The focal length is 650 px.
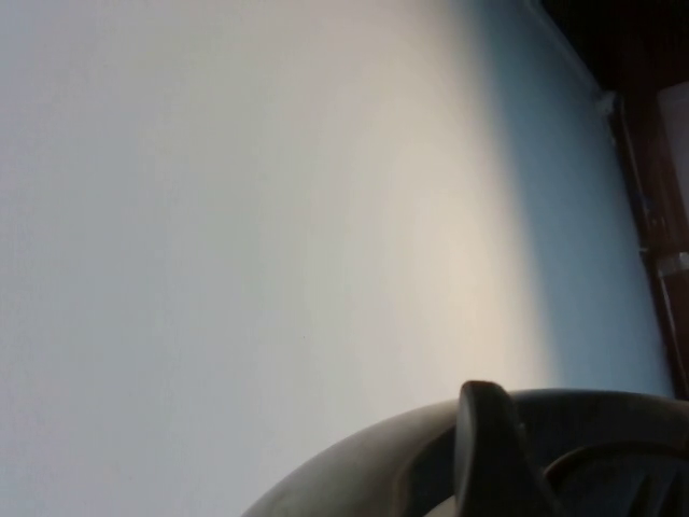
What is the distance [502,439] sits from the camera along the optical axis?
0.09 metres

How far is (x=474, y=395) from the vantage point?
104mm

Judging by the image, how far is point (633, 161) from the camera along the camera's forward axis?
121.3 centimetres

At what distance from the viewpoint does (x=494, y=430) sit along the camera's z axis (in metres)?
0.09

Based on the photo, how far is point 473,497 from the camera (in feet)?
0.25
